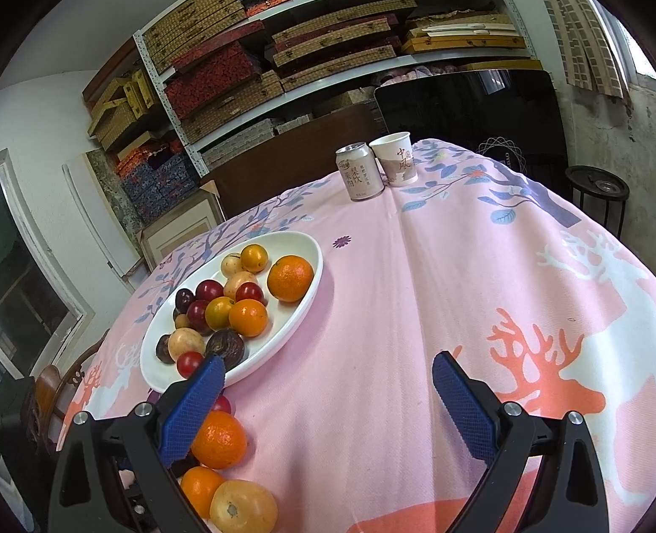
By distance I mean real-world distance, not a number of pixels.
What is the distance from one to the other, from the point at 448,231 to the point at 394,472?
22.8cm

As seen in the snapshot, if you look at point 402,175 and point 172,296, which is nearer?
point 172,296

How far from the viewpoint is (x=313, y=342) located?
0.22 m

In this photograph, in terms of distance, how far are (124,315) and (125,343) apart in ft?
0.48

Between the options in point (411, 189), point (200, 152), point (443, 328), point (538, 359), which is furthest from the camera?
point (200, 152)

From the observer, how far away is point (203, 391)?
0.09 metres

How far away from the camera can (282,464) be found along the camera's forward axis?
13.3cm

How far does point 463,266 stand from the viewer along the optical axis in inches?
8.01

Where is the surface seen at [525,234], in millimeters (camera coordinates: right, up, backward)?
(191, 34, -199)

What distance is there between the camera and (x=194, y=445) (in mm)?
128

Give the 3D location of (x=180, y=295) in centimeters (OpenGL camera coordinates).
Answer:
(-18.0, -3.3, -28.2)

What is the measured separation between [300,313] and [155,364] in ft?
0.66

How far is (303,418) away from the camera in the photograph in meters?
0.16

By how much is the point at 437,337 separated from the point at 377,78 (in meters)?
1.28

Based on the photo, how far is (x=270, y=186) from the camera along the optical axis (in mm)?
1169

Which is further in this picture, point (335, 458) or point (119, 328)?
point (119, 328)

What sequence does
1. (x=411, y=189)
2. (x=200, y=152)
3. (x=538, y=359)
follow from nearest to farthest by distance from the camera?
(x=538, y=359) → (x=411, y=189) → (x=200, y=152)

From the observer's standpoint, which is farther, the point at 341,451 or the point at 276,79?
the point at 276,79

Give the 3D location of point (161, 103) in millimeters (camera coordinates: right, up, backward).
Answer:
(-933, 939, -1024)

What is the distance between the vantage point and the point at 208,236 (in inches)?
24.94

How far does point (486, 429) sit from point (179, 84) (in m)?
1.39

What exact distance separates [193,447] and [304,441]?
0.08 m

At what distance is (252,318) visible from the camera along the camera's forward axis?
0.23m
